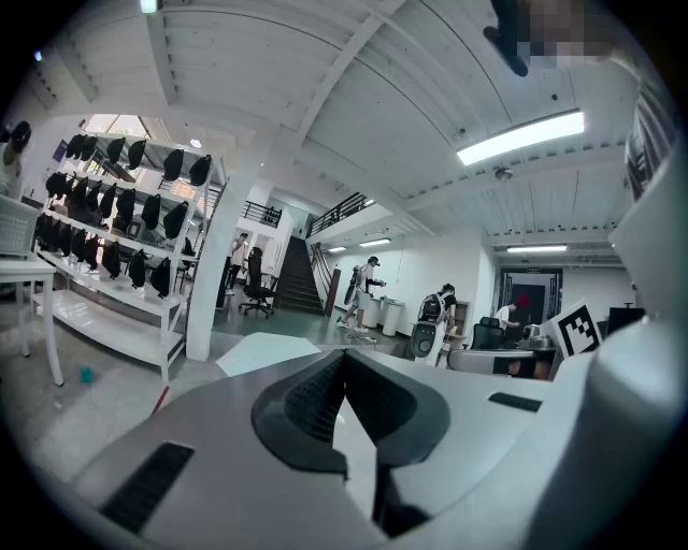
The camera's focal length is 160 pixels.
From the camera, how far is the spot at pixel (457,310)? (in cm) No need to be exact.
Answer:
Looks like 265 cm.
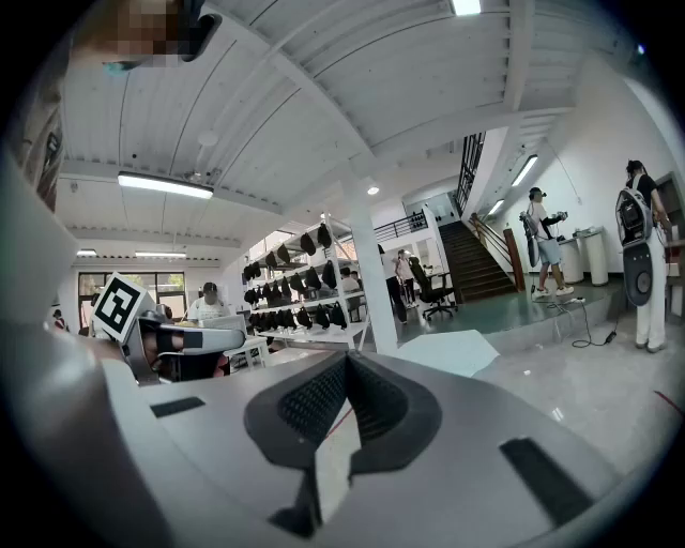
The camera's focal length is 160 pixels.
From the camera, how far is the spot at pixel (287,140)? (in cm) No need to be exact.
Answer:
Looks like 158 cm.
